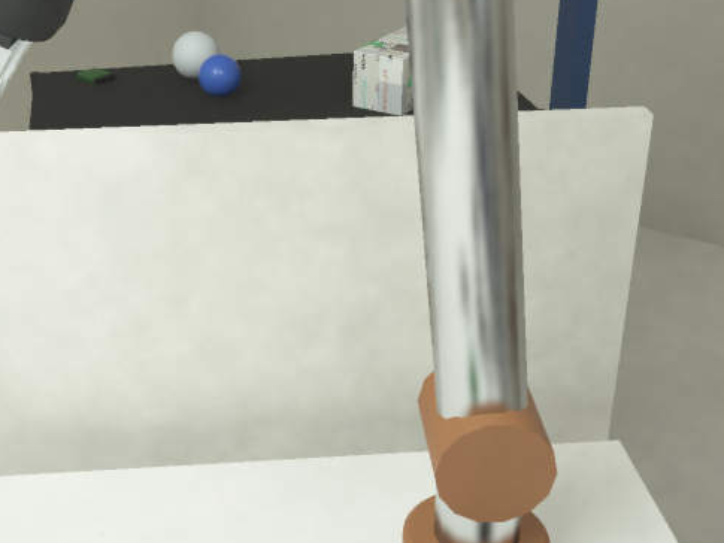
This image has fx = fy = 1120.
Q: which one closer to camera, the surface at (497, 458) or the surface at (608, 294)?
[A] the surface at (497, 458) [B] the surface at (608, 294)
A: A
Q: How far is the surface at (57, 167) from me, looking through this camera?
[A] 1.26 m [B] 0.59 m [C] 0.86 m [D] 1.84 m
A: C
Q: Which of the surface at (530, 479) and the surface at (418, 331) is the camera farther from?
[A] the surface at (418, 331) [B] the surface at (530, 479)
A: A
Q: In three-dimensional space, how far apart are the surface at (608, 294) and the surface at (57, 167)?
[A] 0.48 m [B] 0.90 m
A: A
